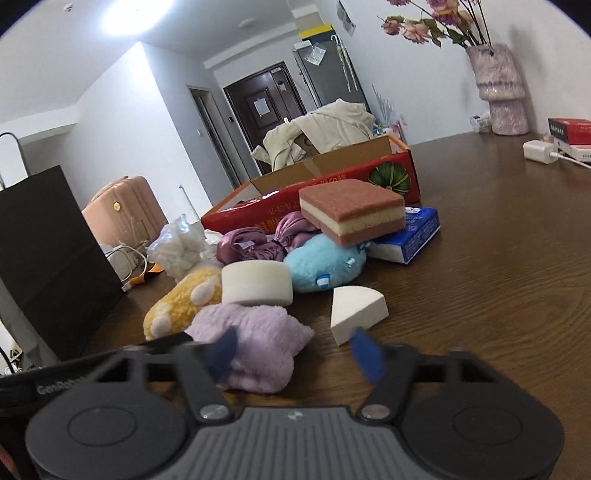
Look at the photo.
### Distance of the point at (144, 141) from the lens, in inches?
Approx. 98.6 in.

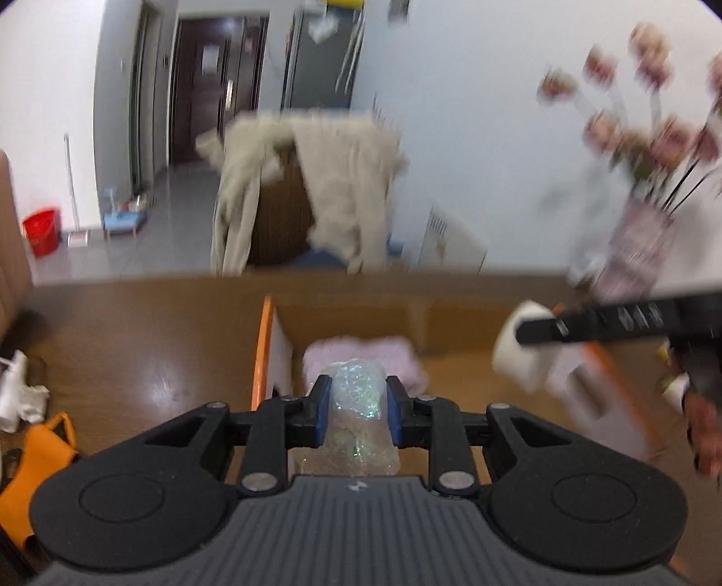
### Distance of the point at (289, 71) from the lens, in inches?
Approx. 86.6 in.

